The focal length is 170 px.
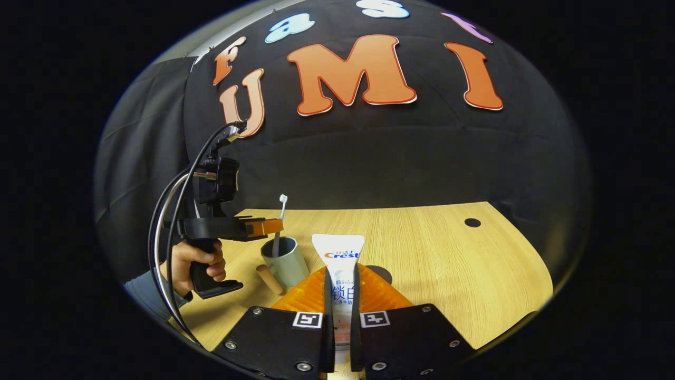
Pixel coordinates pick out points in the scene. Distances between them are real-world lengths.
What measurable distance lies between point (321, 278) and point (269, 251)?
22.6 centimetres

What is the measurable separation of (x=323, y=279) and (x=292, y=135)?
55.5 cm

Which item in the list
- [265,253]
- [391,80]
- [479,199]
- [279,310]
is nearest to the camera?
[279,310]

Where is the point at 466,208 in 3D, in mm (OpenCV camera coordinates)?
(423, 52, 439)

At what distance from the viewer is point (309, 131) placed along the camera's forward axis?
0.519 m

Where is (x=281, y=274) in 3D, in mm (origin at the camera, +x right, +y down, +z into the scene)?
(-108, 169, 267)

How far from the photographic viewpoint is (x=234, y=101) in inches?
20.51

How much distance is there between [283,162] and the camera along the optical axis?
61.2 cm

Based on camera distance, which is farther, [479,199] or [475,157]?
[479,199]

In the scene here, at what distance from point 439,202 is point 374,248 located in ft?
1.020

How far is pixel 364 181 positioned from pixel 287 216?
1.116 feet

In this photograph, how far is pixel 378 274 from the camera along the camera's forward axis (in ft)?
0.964

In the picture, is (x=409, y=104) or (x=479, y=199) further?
(x=479, y=199)

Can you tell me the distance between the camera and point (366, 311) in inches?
2.88

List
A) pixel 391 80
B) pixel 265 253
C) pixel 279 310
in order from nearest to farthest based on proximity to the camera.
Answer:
pixel 279 310 → pixel 265 253 → pixel 391 80

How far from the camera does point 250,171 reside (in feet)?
2.239

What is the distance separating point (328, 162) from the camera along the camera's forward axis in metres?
0.557

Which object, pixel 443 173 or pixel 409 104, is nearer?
pixel 409 104

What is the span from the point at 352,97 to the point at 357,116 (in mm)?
73

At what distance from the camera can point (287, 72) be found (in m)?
0.416

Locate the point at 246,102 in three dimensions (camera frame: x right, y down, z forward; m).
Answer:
(-0.390, -0.439, 0.515)

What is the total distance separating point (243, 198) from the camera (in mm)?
781

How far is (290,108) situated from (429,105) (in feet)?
1.468
